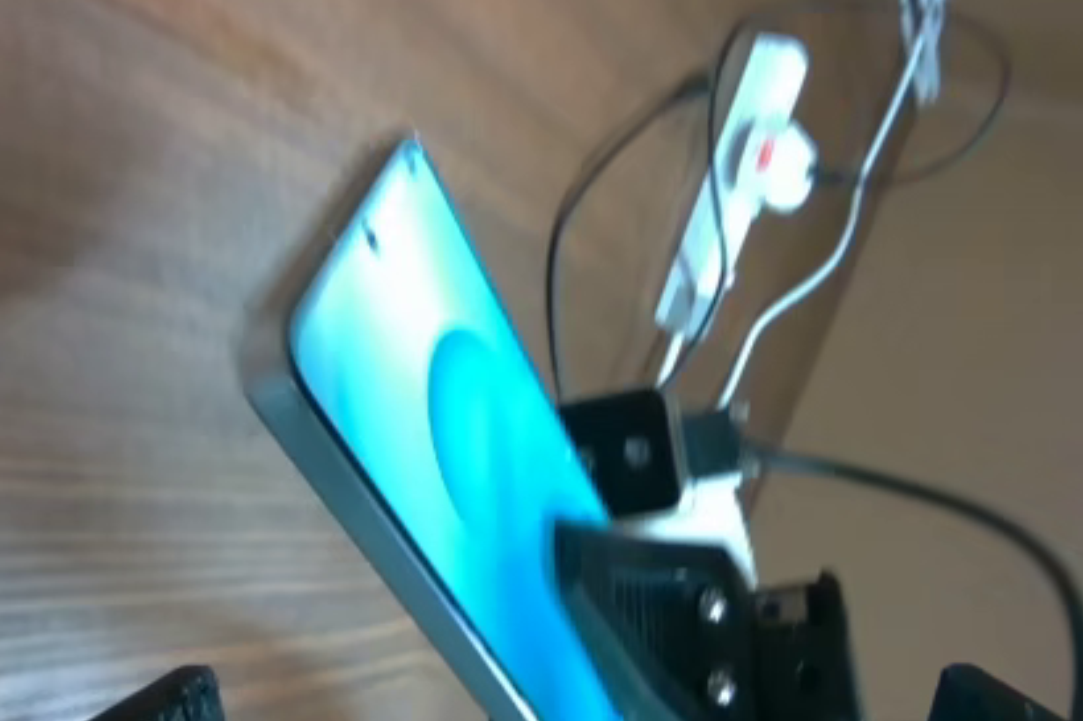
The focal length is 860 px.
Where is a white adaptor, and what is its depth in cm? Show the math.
Position in the image: (767, 151)
Edge pixels: (715, 298), (803, 46)
Apparent size = √((803 − 715)² + (298 − 46)²) = 267 px
True size ≈ 18.5 cm
Distance = focal length × true size ÷ apparent size = 860 × 18.5 ÷ 267 = 59.6 cm
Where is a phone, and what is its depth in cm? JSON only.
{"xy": [397, 392], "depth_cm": 12.4}
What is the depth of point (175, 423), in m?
0.307
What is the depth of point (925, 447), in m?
0.889
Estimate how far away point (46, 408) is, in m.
0.267
